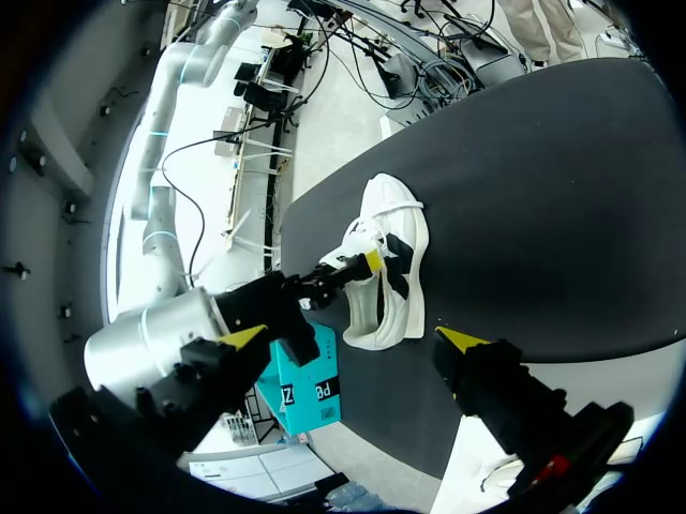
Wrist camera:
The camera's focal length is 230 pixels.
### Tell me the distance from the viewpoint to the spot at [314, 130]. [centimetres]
245.7 centimetres

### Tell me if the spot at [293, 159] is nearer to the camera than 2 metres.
nope

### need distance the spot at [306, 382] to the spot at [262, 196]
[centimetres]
337.9 centimetres

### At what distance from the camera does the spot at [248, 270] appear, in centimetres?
308.7 centimetres

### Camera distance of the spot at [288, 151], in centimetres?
298.9 centimetres

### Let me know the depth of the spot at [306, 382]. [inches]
18.5 inches

